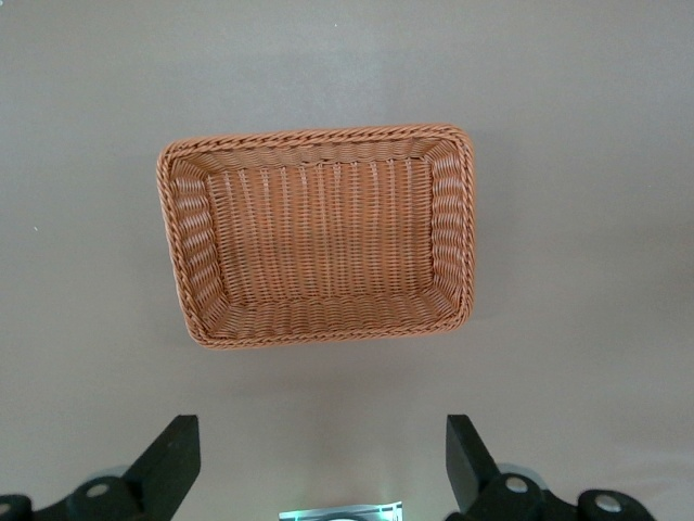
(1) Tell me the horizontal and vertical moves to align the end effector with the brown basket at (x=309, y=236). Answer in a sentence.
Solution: Aiming the tool tip at the brown basket without moving forward requires 41 mm left and 66 mm up.
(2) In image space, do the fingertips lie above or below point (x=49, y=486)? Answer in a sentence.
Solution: The fingertips appear above point (x=49, y=486) in the photo.
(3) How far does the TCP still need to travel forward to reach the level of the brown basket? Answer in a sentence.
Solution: The forward distance from the fingertips along the gripper's pointing direction to the brown basket is 370 mm.
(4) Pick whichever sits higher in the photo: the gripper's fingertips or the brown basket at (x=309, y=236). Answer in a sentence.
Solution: The brown basket at (x=309, y=236) is higher in the photo.
